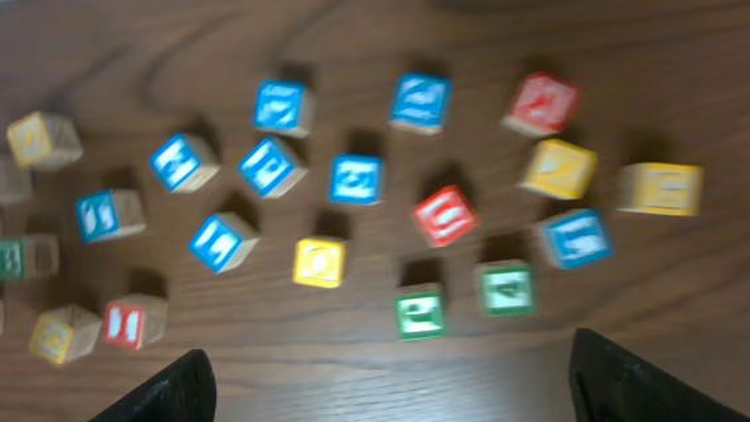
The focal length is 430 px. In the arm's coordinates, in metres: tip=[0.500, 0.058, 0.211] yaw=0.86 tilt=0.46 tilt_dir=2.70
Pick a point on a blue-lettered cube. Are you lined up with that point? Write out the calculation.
Blue-lettered cube: pixel (357, 169)
Going straight down, the gripper lands at: (419, 270)
Offset right in the image ≈ -0.039 m
Offset up in the image ≈ 0.070 m
Image right, in the arm's axes = (cos(yaw), sin(yaw)) = (cos(0.86), sin(0.86)) = (0.652, 0.758)
Image up, in the arm's axes = (-sin(yaw), cos(yaw)) = (-0.758, 0.652)
Move = offset right * image right + offset up * image up = -0.039 * (0.652, 0.758) + 0.070 * (-0.758, 0.652) = (-0.078, 0.016) m
Goal = tip + move = (0.500, 0.058) + (-0.078, 0.016) = (0.422, 0.074) m
Length of the move = sqrt((-0.078)^2 + 0.016^2) = 0.080 m
Lined up (within 0.02 m)? 0.080 >= 0.02, so no
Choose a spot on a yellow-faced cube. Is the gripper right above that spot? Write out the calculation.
Yellow-faced cube: pixel (563, 162)
Going straight down, the gripper lands at: (419, 270)
Offset right in the image ≈ 0.092 m
Offset up in the image ≈ 0.073 m
Image right, in the arm's axes = (cos(yaw), sin(yaw)) = (cos(0.86), sin(0.86)) = (0.652, 0.758)
Image up, in the arm's axes = (-sin(yaw), cos(yaw)) = (-0.758, 0.652)
Move = offset right * image right + offset up * image up = 0.092 * (0.652, 0.758) + 0.073 * (-0.758, 0.652) = (0.005, 0.117) m
Goal = tip + move = (0.500, 0.058) + (0.005, 0.117) = (0.505, 0.175) m
Length of the move = sqrt(0.005^2 + 0.117^2) = 0.117 m
Lined up (within 0.02 m)? 0.117 >= 0.02, so no
